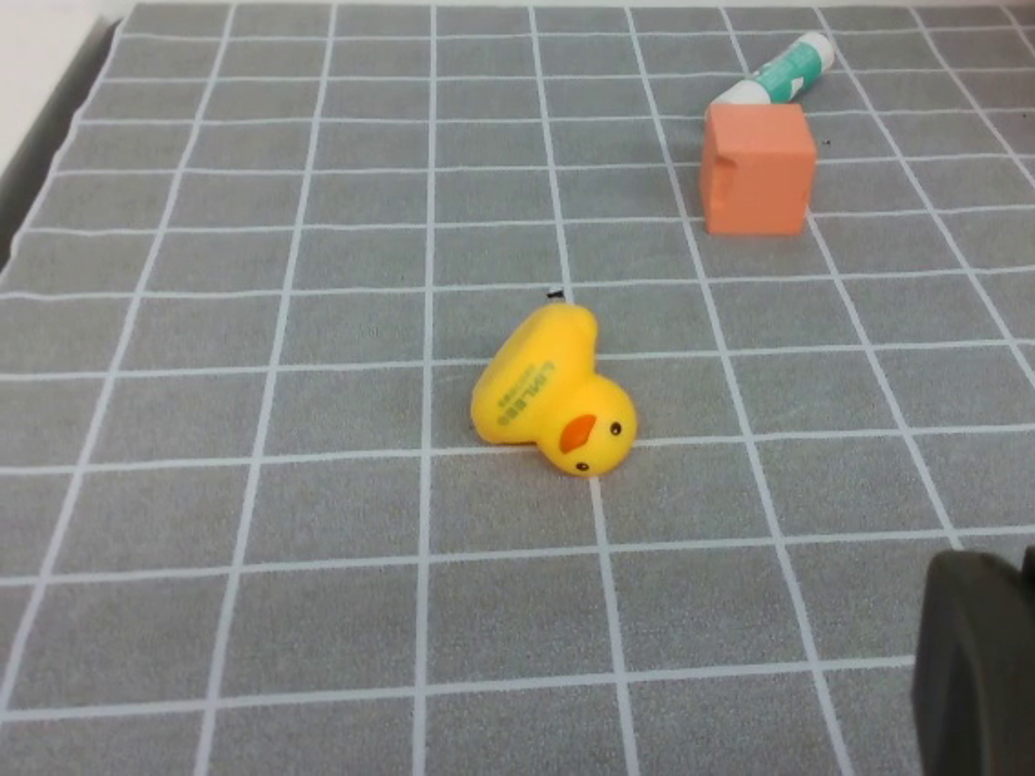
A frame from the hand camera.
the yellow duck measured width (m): 0.043
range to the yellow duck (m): 0.303
